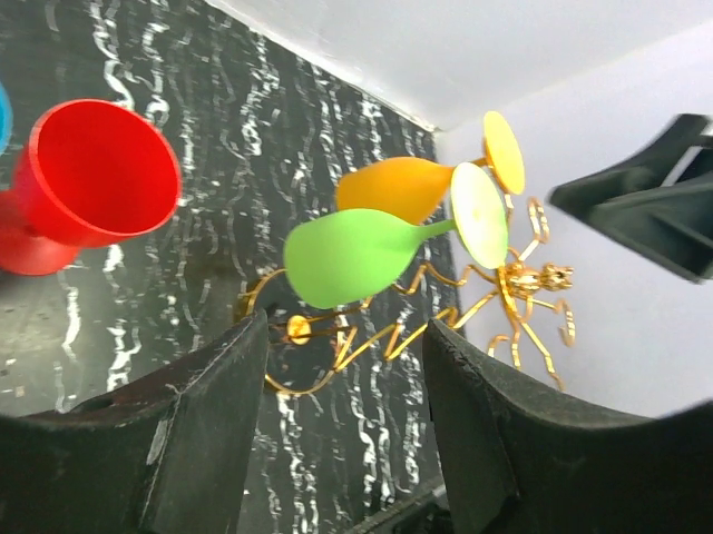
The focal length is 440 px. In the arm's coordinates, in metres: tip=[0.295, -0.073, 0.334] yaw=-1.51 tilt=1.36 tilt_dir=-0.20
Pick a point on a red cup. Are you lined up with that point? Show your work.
Red cup: at (97, 172)
Where the gripper would land, going straight down: (32, 384)
Offset right in the picture ≈ -0.023 m, after correcting for the viewing angle (in raw pixels, the point is right of the landing spot)
Offset up in the picture ≈ 0.139 m
Picture right, in the arm's axes = (cos(yaw), sin(yaw)) = (cos(-1.51), sin(-1.51)) = (0.061, -0.998)
Picture up, in the arm's axes = (-sin(yaw), cos(yaw)) = (0.998, 0.061)
Move = offset right × picture right + offset up × picture up = -0.023 × (0.061, -0.998) + 0.139 × (0.998, 0.061) = (0.137, 0.031) m
Goal = tip + move = (0.295, -0.073) + (0.137, 0.031) = (0.432, -0.042) m
Distance to move = √(0.137² + 0.031²) = 0.140 m
Lined up (within 0.02 m)? 0.140 ≥ 0.02, so no
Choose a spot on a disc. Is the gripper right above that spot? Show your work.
Disc: at (476, 203)
Where the gripper would land, going straight down: (32, 384)
Offset right in the picture ≈ 0.143 m
Offset up in the picture ≈ 0.113 m
Picture right, in the arm's axes = (cos(yaw), sin(yaw)) = (cos(-1.51), sin(-1.51)) = (0.061, -0.998)
Picture up, in the arm's axes = (-sin(yaw), cos(yaw)) = (0.998, 0.061)
Move = offset right × picture right + offset up × picture up = 0.143 × (0.061, -0.998) + 0.113 × (0.998, 0.061) = (0.121, -0.136) m
Goal = tip + move = (0.295, -0.073) + (0.121, -0.136) = (0.416, -0.209) m
Distance to move = √(0.121² + (-0.136)²) = 0.182 m
Lined up (within 0.02 m)? 0.182 ≥ 0.02, so no
